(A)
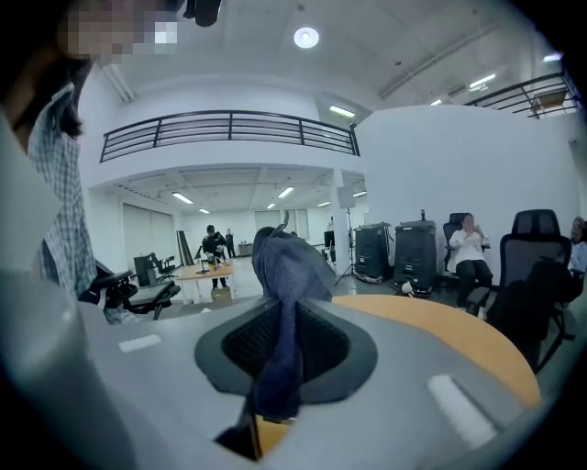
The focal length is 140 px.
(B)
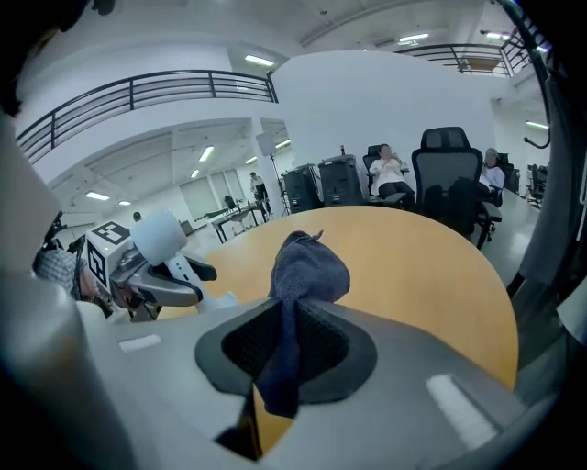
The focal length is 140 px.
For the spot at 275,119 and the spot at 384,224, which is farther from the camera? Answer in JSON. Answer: {"value": "spot at 275,119"}
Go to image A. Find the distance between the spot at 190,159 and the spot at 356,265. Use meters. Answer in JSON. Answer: {"value_m": 3.4}
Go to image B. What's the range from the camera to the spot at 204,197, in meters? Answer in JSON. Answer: {"value_m": 5.0}
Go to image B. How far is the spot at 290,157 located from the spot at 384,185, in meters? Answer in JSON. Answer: {"value_m": 4.1}
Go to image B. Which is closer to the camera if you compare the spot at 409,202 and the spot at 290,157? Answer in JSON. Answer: {"value": "spot at 409,202"}
